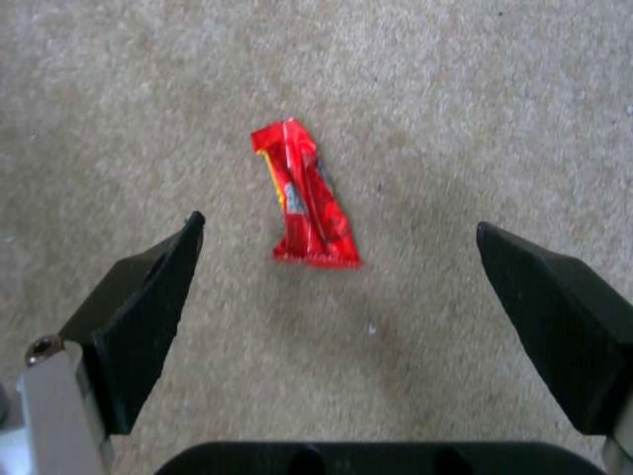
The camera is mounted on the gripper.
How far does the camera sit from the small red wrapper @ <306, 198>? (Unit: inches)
Maybe 7.2 inches.

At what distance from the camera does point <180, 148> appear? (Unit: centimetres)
About 19.5 centimetres from the camera.

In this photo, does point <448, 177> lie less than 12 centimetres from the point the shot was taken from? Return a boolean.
False

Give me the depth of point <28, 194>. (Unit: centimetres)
It's 18.7 centimetres away.

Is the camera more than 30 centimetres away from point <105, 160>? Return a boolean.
False

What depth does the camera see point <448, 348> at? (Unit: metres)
Looks like 0.195 metres.

